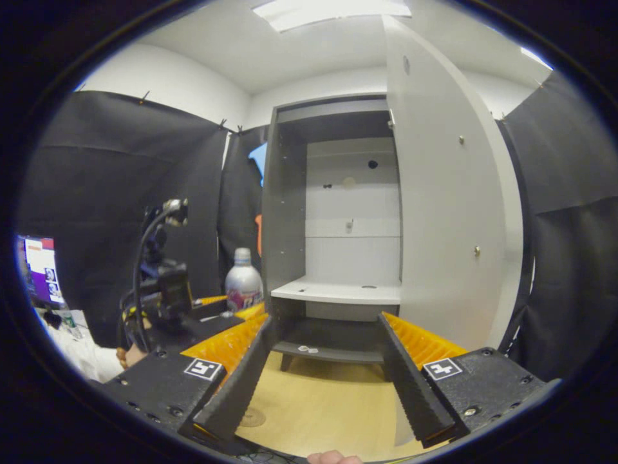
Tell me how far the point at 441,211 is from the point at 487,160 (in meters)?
0.11

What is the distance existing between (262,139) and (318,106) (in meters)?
0.75

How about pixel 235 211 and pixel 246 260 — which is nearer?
pixel 246 260

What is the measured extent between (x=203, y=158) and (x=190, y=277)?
0.80 meters

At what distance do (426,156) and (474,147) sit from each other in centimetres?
13.6

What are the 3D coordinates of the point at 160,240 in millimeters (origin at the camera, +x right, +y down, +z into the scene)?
(-184, 11, 208)

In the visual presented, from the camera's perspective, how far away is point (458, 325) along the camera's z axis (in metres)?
0.12

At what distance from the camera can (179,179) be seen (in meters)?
0.97

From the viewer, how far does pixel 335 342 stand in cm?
52.4

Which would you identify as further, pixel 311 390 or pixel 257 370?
pixel 311 390

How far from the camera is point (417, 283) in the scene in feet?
0.92

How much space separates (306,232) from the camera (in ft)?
2.42

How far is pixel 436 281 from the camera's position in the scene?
7.68 inches

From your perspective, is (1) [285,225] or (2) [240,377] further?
(1) [285,225]

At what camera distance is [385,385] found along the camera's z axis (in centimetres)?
40.4

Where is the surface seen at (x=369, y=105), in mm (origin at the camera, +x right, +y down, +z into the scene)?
(165, -418, 475)

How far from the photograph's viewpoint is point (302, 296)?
0.48 m

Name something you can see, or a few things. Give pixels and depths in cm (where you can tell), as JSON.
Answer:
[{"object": "white shelf", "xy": [340, 291], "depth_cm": 50.0}, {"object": "cabinet door", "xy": [444, 225], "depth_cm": 18.1}, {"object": "round coaster", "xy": [250, 417]}, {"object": "grey cabinet", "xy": [286, 213], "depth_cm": 60.7}, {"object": "screen", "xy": [42, 270]}, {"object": "wooden table", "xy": [322, 406]}]
